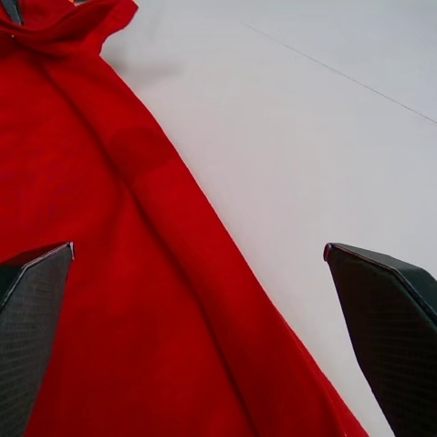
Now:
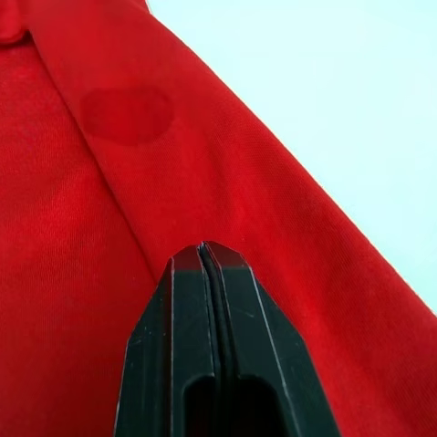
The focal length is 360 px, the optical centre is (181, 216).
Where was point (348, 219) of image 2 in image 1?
[245, 261]
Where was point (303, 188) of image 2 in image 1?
[217, 239]
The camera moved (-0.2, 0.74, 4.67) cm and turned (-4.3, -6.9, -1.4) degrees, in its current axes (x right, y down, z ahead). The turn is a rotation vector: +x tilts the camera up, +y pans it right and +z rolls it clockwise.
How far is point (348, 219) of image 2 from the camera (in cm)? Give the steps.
In image 1: (245, 261)
Lens distortion: small
Without the rotation = (245, 261) rotated by (4.3, 6.9, 1.4) degrees = (290, 237)
Disparity in x = 290 − 348 = -58 px
Pixels from centre = 290 − 181 = 109 px
Depth = (focal length × move right − pixels from centre × move ahead) / disparity = (360 × (-0.2) − 109 × 4.67) / (-58) = (-72 − 509.03) / (-58) = -581.03 / (-58) = 10.0 cm
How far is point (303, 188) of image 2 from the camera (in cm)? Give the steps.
In image 1: (217, 239)
Lens distortion: small
Without the rotation = (217, 239) rotated by (4.3, 6.9, 1.4) degrees = (261, 214)
Disparity in x = 261 − 303 = -42 px
Pixels from centre = 261 − 181 = 80 px
Depth = (focal length × move right − pixels from centre × move ahead) / disparity = (360 × (-0.2) − 80 × 4.67) / (-42) = (-72 − 373.6) / (-42) = -445.6 / (-42) = 10.6 cm
